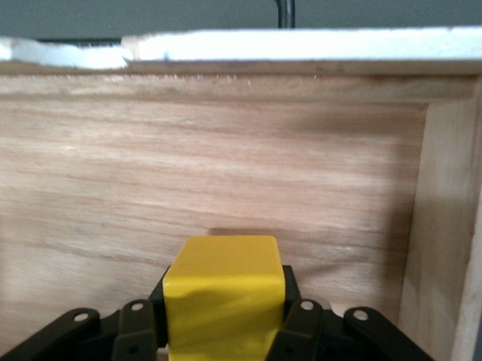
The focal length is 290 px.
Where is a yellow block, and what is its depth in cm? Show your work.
Position in the image: (223, 283)
Edge pixels: (164, 298), (284, 298)
Size in pixels = 284 - 164 = 120 px
Real size ≈ 4.7 cm
Distance = focal length * real size / size in pixels = 290 * 4.7 / 120 = 11.4 cm
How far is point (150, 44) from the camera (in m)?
0.10
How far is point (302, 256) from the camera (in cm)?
18.2
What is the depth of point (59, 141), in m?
0.18
